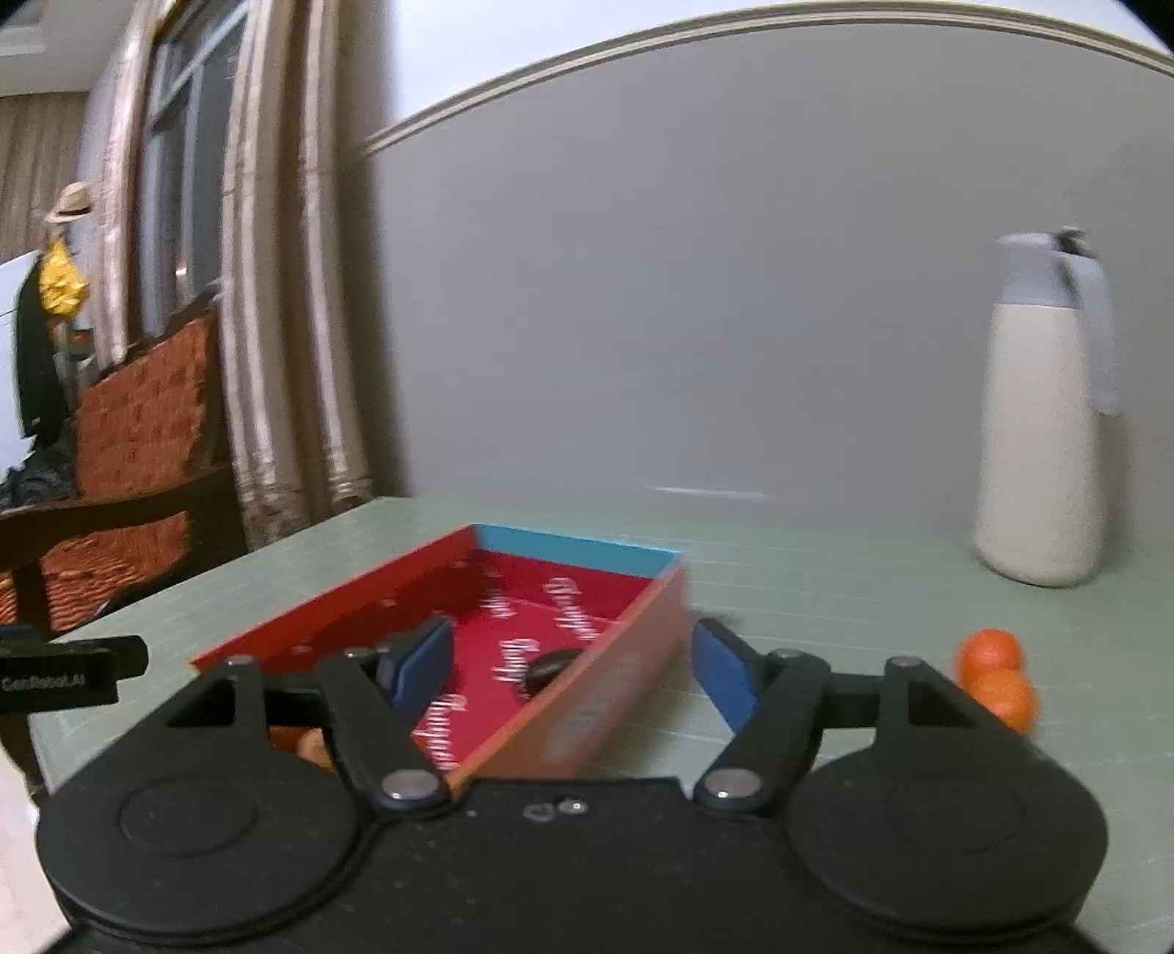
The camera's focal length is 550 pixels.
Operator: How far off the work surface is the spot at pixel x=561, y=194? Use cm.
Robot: 37.3
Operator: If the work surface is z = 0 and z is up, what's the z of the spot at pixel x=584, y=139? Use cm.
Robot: 43.9
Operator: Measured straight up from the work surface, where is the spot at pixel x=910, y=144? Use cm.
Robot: 39.2
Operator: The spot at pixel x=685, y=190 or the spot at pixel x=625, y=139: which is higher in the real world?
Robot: spot at pixel x=625, y=139
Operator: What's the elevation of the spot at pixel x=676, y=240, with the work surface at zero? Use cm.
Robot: 29.5
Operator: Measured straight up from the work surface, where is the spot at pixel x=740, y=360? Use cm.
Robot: 16.3
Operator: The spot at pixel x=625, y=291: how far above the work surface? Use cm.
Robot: 24.4
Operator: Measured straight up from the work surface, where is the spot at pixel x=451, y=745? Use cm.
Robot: 0.0
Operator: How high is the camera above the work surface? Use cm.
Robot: 18.9
